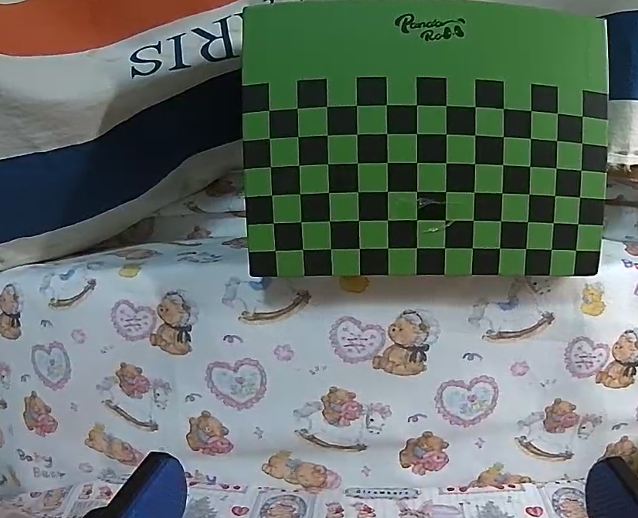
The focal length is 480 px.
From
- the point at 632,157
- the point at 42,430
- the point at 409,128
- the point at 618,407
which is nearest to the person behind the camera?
the point at 409,128

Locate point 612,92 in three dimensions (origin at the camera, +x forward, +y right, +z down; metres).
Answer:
(0.254, 0.185, -0.116)

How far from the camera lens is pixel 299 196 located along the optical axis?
216 millimetres

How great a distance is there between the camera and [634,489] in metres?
0.073

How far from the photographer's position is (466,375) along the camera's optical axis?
0.246m

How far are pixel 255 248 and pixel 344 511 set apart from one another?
0.154m

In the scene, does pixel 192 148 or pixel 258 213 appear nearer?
pixel 258 213

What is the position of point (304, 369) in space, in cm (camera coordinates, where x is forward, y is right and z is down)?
(25.4, -0.8, 6.0)

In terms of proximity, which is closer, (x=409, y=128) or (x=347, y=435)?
(x=409, y=128)

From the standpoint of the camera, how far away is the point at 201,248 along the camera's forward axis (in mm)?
301

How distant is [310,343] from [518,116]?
0.156 meters

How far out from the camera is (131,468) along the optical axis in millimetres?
285

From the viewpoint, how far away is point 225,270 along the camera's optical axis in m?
0.254

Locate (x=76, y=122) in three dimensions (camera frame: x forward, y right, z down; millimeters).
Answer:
(248, -144, -84)

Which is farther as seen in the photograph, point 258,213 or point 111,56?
point 111,56

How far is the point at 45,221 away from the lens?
289 mm

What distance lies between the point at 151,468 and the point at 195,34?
25.3cm

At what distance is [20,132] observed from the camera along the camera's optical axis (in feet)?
0.801

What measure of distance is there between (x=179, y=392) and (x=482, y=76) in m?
0.235

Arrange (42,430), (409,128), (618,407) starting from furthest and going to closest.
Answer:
(42,430), (618,407), (409,128)

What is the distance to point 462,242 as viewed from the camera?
0.211m

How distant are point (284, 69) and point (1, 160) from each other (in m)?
0.195

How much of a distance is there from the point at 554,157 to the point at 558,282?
0.233 feet
